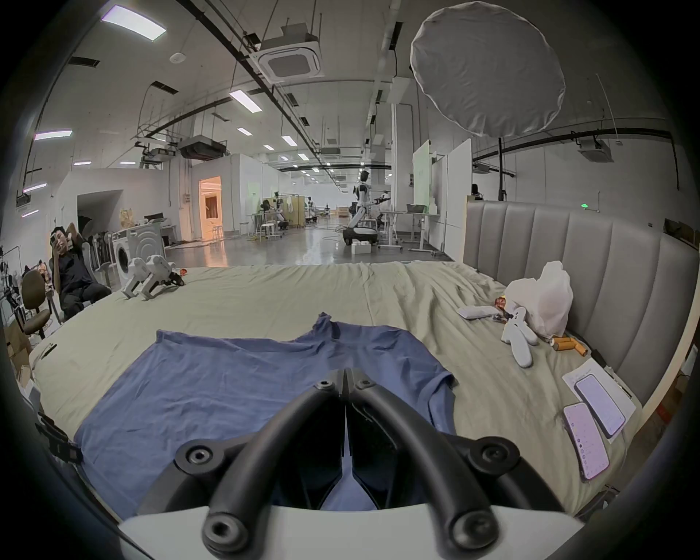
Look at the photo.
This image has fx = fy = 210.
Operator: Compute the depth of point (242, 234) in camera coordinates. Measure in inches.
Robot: 242.9
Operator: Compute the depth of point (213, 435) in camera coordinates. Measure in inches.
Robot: 7.7
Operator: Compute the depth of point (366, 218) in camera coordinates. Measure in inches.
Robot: 182.6
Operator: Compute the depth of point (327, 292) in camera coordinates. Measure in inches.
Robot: 27.8
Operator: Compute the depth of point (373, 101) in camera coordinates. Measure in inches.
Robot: 182.5
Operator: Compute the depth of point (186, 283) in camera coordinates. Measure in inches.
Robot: 31.4
